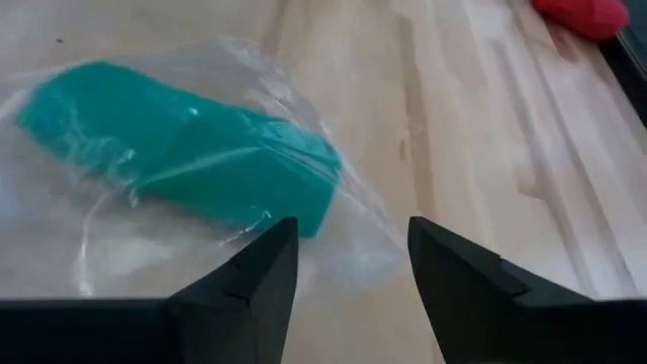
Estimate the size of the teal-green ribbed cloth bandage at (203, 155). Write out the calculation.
Actual size ≈ 12.4 cm
Endpoints: (31, 98), (331, 198)
Size in pixels = √((331 - 31)² + (198 - 98)²) = 316 px
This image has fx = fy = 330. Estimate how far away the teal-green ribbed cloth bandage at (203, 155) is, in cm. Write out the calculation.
Distance from the camera = focal length × actual size / size in pixels = 330 × 12.4 / 316 = 12.9 cm
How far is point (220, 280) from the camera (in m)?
0.07
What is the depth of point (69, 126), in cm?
12.5
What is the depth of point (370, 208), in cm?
18.0
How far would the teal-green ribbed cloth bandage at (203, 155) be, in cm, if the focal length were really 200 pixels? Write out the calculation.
Distance from the camera = focal length × actual size / size in pixels = 200 × 12.4 / 316 = 7.8 cm
